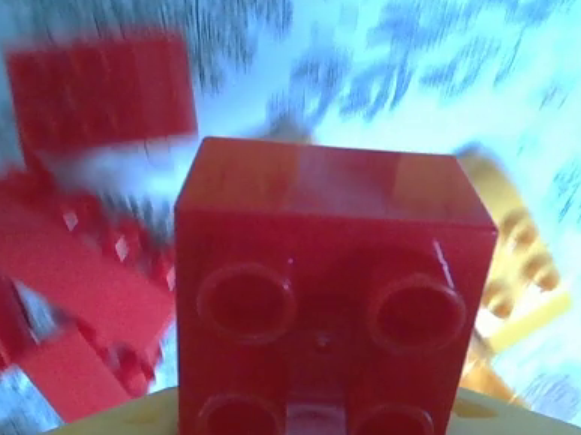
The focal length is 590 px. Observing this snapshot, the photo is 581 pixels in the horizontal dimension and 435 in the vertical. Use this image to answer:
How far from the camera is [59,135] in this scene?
0.526 feet

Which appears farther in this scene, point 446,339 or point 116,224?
point 116,224

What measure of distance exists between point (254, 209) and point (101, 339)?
0.12 meters

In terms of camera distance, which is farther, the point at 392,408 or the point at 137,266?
the point at 137,266

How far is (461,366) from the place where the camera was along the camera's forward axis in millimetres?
68

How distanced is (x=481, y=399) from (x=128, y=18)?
0.14 metres

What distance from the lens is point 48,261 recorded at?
0.502 ft

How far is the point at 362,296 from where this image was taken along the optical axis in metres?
0.07

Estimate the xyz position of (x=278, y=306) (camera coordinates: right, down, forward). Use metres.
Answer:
(-0.001, 0.009, 0.062)

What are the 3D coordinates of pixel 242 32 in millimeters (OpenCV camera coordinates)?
(-15, -57, 176)

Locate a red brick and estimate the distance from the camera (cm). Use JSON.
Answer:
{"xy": [326, 330], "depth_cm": 6.7}

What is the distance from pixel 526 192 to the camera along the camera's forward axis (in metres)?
0.19

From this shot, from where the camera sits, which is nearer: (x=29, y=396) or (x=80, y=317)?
(x=80, y=317)

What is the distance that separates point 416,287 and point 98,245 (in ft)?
0.37

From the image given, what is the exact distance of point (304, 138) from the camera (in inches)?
7.24

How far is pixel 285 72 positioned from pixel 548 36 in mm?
85

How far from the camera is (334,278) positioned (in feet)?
0.21

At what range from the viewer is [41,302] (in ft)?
0.61
